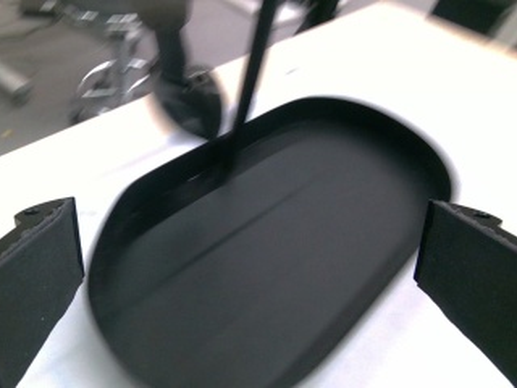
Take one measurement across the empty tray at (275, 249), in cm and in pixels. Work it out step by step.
True span ≈ 16.0 cm
Edges: (169, 162), (354, 324)
Span in the image = √((354 - 169)² + (324 - 162)²) = 246 px
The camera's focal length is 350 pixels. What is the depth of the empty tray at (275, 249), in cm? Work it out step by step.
Depth = focal length · true span / span in the image = 350 · 16.0 / 246 = 22.8 cm
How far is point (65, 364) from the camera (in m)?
0.186
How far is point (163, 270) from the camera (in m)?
0.226
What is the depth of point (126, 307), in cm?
20.8
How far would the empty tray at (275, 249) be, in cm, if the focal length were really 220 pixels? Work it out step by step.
Depth = focal length · true span / span in the image = 220 · 16.0 / 246 = 14.3 cm
